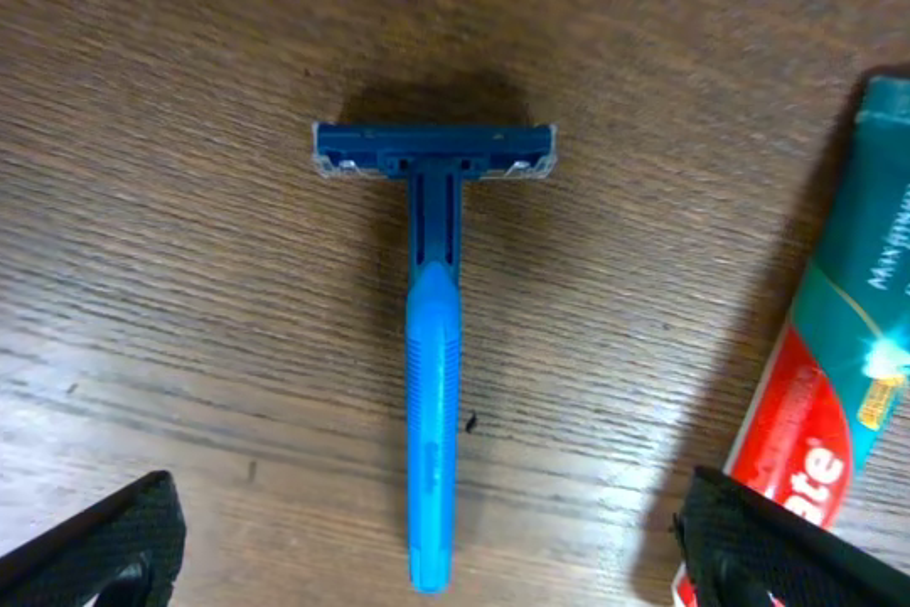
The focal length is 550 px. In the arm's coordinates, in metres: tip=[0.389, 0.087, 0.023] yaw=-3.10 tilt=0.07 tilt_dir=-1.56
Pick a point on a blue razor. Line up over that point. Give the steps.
Blue razor: pixel (440, 157)
Going straight down, the gripper lands at: (431, 438)
Offset right in the picture ≈ 0.001 m
Offset up in the picture ≈ 0.055 m
Picture right, in the arm's axes = (cos(yaw), sin(yaw)) = (cos(-3.10), sin(-3.10)) = (-0.999, -0.042)
Picture up, in the arm's axes = (-sin(yaw), cos(yaw)) = (0.042, -0.999)
Move = offset right × picture right + offset up × picture up = 0.001 × (-0.999, -0.042) + 0.055 × (0.042, -0.999) = (0.001, -0.055) m
Target = tip + move = (0.389, 0.087) + (0.001, -0.055) = (0.390, 0.032) m
Distance to move = √(0.001² + (-0.055)²) = 0.055 m
Lined up before moving (within 0.02 m)? 0.055 ≥ 0.02, so no
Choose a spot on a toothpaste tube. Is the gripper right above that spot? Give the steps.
Toothpaste tube: pixel (890, 272)
Going straight down, the gripper lands at: (431, 438)
Offset right in the picture ≈ 0.087 m
Offset up in the picture ≈ 0.035 m
Picture right, in the arm's axes = (cos(yaw), sin(yaw)) = (cos(-3.10), sin(-3.10)) = (-0.999, -0.042)
Picture up, in the arm's axes = (-sin(yaw), cos(yaw)) = (0.042, -0.999)
Move = offset right × picture right + offset up × picture up = 0.087 × (-0.999, -0.042) + 0.035 × (0.042, -0.999) = (-0.085, -0.039) m
Target = tip + move = (0.389, 0.087) + (-0.085, -0.039) = (0.304, 0.048) m
Distance to move = √((-0.085)² + (-0.039)²) = 0.094 m
Lined up (within 0.02 m)? 0.094 ≥ 0.02, so no
